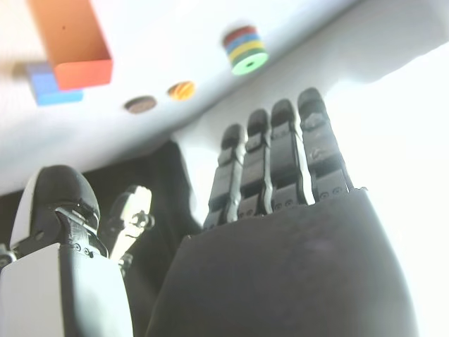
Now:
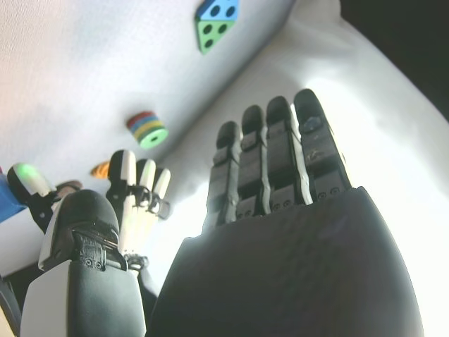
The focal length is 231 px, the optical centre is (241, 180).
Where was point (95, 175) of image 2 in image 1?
[172, 95]
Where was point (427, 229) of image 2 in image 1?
out of view
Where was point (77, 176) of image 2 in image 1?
[155, 92]
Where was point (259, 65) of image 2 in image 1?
out of view
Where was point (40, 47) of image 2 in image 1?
out of view
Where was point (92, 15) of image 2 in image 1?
out of view
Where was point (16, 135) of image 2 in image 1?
[114, 27]
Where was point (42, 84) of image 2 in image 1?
out of view
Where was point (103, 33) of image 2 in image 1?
out of view
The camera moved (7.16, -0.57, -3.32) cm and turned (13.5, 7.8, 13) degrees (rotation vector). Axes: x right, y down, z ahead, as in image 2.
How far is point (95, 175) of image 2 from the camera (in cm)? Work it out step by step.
Same point in image 1: (172, 95)
Lens distortion: small
Without the rotation = (172, 95) rotated by (-13.5, -7.8, -13) degrees = (129, 171)
Shift in x = 129 - 95 = 34 px
Pixels from centre = 129 - 241 = -112 px
Depth = (focal length * move right - pixels from centre * move ahead) / shift = (231 * 7.16 - (-112) * (-3.32)) / 34 = (1653.96 - 371.84) / 34 = 1282.12 / 34 = 37.7 cm
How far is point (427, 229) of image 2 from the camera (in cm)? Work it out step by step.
Same point in image 1: out of view, so can't triangulate
Depth by eye ~ 32.0 cm
